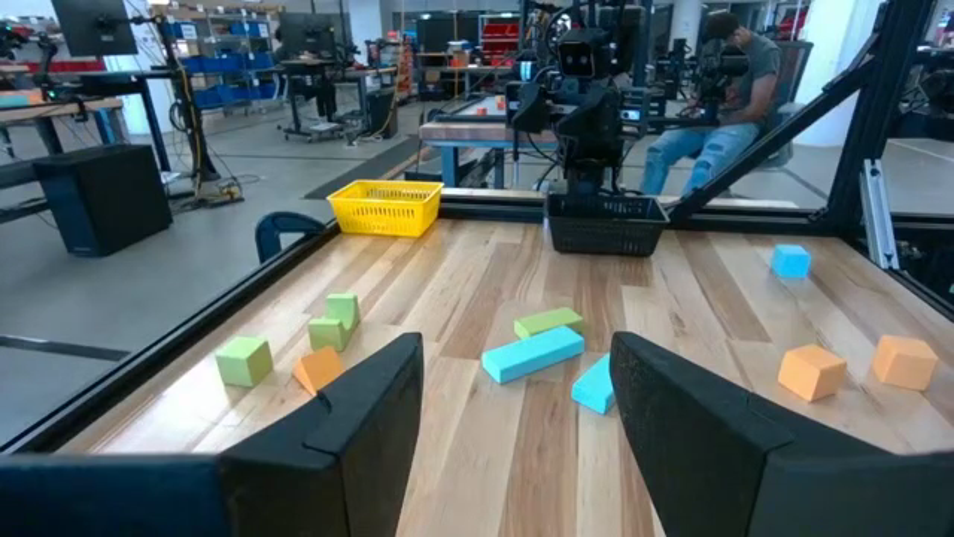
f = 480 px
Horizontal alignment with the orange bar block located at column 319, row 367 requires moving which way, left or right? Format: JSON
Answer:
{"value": "left"}
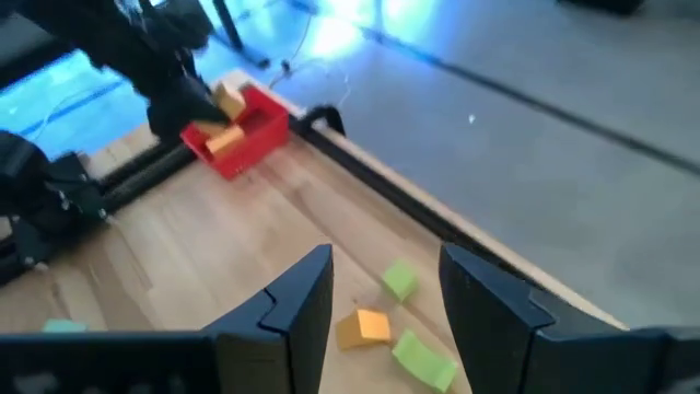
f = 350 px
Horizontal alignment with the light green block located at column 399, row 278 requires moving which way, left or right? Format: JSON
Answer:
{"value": "right"}
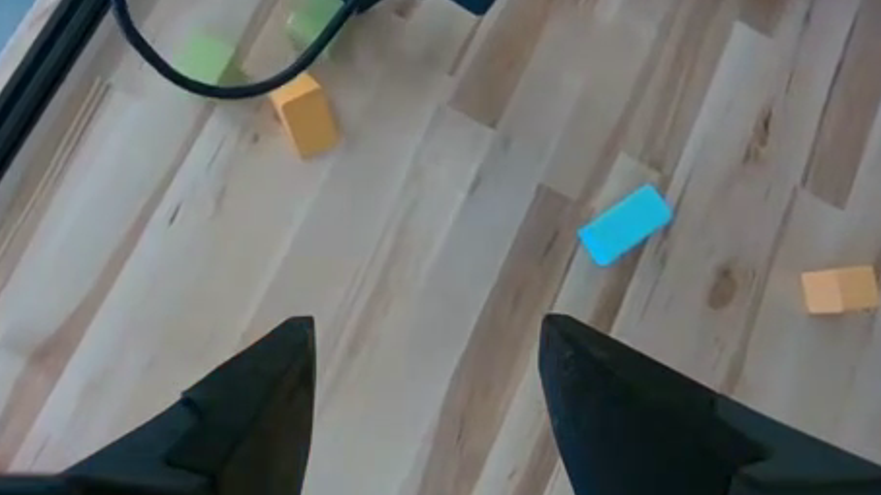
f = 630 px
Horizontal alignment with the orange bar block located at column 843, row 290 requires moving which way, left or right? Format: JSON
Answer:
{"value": "right"}
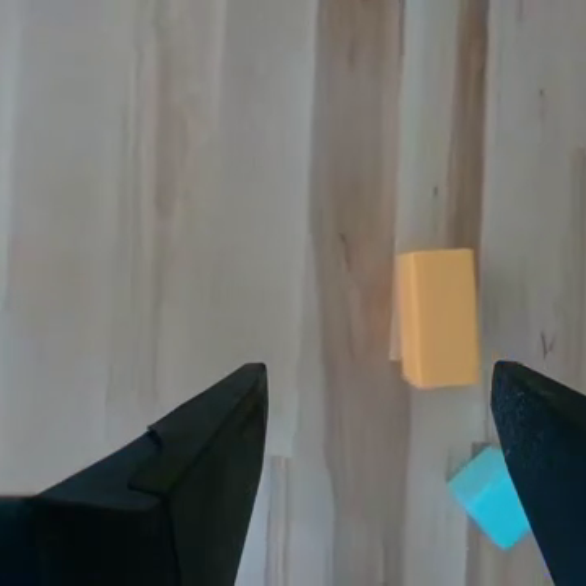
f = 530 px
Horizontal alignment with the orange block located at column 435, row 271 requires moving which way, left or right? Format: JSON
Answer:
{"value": "right"}
